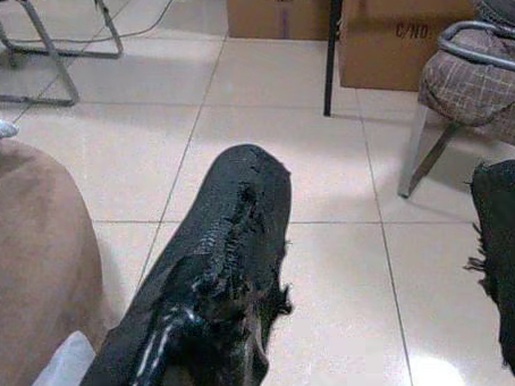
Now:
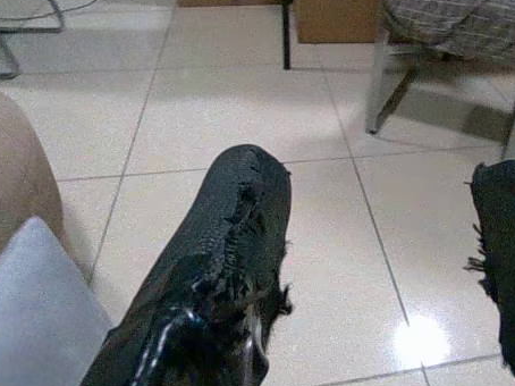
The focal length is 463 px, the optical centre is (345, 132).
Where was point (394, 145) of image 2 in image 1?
[424, 213]
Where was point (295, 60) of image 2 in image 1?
[335, 106]
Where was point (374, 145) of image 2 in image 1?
[405, 211]
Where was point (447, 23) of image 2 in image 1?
[488, 109]
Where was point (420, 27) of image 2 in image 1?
[460, 110]
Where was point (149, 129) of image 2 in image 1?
[190, 172]
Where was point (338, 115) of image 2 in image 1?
[372, 173]
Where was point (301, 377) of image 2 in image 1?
out of view
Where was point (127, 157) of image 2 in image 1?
[167, 201]
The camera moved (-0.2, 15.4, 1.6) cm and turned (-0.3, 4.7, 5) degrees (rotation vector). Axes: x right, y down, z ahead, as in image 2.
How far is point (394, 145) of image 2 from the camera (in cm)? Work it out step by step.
Same point in image 1: (424, 213)
Lens distortion: small
With the camera's turn undone = (424, 213) rotated by (0.3, -4.7, -5) degrees = (392, 204)
Disparity in y = 204 - 145 = 59 px
Pixels from centre = 204 - 132 = 72 px
Depth = (focal length · move down - pixels from centre · move ahead) / disparity = (463 · 15.4 - 72 · 1.6) / 59 = (7130.2 - 115.2) / 59 = 7015 / 59 = 118.9 cm
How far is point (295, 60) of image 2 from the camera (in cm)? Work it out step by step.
Same point in image 1: (335, 106)
Lens distortion: small
With the camera's turn undone = (335, 106) rotated by (0.3, -4.7, -5) degrees = (295, 106)
Disparity in y = 106 - 60 = 46 px
Pixels from centre = 106 - 132 = -26 px
Depth = (focal length · move down - pixels from centre · move ahead) / disparity = (463 · 15.4 - (-26) · 1.6) / 46 = (7130.2 - (-41.6)) / 46 = 7171.8 / 46 = 155.9 cm
